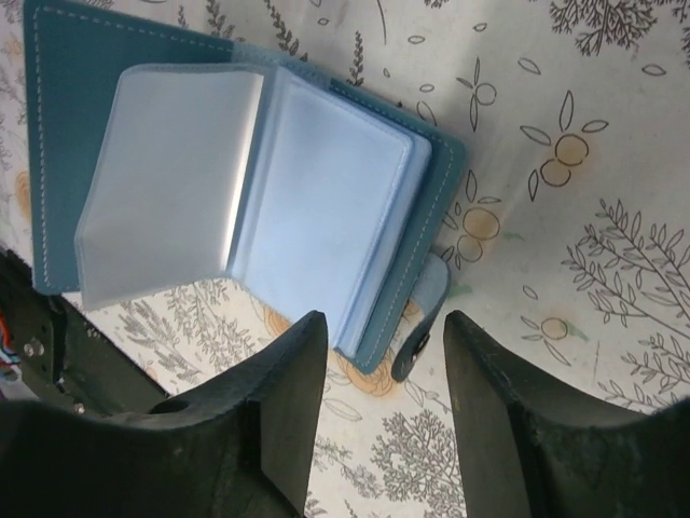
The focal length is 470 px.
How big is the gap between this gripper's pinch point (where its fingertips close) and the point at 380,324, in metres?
0.03

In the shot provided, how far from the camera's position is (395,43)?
154 mm

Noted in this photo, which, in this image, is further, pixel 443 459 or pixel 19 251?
pixel 19 251

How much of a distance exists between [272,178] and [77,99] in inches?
2.61

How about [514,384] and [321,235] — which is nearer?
[514,384]

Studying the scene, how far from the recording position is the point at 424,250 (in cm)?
16.2

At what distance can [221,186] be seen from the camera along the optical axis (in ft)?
0.61

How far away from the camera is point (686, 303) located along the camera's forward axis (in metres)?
0.13

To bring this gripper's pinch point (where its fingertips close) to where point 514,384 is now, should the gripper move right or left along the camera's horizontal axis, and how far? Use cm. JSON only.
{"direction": "right", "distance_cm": 1.9}

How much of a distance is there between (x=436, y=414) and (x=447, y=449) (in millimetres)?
16

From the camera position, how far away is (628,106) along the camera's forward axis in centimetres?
12.2

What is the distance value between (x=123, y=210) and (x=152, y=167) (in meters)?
0.02

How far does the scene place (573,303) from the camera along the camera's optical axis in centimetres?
14.5

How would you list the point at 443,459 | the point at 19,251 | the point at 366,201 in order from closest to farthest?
the point at 366,201
the point at 443,459
the point at 19,251

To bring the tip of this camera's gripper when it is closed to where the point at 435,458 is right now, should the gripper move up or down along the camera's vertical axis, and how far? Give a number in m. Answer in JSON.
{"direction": "down", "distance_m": 0.065}

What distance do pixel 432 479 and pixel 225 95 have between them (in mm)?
175

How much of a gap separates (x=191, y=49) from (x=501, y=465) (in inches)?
6.06

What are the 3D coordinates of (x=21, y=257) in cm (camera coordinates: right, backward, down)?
(-22.9, -35.1, -0.1)

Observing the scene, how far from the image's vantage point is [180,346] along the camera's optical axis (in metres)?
0.27

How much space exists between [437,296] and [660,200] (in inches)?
3.05

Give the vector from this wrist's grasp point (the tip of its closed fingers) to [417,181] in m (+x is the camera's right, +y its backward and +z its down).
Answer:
(0.011, -0.003, -0.045)

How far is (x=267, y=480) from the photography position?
7.6cm

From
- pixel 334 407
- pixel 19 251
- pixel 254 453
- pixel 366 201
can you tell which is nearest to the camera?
pixel 254 453

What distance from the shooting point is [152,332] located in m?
0.28

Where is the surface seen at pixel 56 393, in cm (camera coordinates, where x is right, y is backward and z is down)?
(-21.9, -37.4, 10.3)

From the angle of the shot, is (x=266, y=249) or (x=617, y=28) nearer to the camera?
(x=617, y=28)

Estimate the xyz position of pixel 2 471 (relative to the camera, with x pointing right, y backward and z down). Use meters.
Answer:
(-0.023, -0.033, 0.014)
